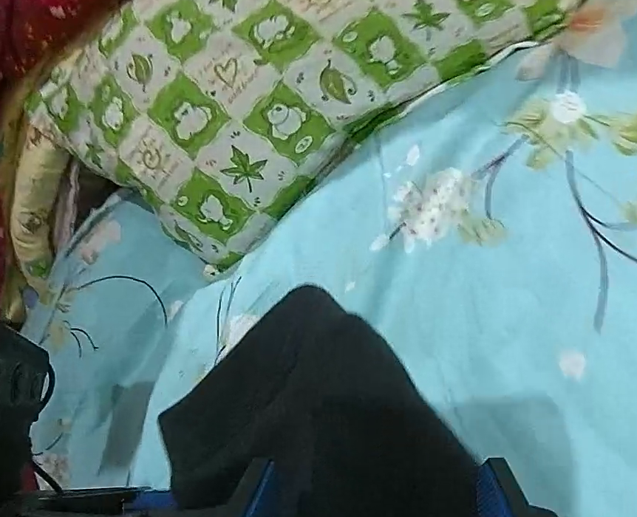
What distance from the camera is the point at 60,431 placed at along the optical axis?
0.33m

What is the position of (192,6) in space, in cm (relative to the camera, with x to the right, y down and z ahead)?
(-8.5, -16.8, 25.8)

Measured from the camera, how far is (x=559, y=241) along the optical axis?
16.8 centimetres

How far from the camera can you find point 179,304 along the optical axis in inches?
12.75

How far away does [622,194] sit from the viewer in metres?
0.16

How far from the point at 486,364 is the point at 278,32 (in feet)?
0.71

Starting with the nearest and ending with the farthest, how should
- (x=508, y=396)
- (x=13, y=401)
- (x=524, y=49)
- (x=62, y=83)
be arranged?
(x=508, y=396) → (x=13, y=401) → (x=524, y=49) → (x=62, y=83)

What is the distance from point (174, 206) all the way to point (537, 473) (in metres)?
0.25

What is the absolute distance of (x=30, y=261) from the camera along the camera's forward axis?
1.272 ft

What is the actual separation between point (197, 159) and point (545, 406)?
233mm

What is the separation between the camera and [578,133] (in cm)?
18.4

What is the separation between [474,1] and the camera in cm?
23.5

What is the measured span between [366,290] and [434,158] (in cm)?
7.9

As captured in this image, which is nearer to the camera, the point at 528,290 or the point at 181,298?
the point at 528,290

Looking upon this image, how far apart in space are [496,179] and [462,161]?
24mm

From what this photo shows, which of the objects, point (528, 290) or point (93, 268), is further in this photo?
point (93, 268)

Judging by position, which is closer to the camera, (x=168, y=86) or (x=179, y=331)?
(x=168, y=86)

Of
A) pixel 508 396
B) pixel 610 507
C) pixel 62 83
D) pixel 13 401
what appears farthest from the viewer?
pixel 62 83

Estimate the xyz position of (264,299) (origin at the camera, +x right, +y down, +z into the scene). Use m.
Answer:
(-0.031, 0.023, 0.256)

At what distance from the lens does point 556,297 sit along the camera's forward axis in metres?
0.16

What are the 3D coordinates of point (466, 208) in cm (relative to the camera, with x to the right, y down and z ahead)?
(6.8, -2.5, 20.4)

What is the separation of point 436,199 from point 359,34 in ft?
0.37

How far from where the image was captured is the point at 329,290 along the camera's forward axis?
0.757 feet
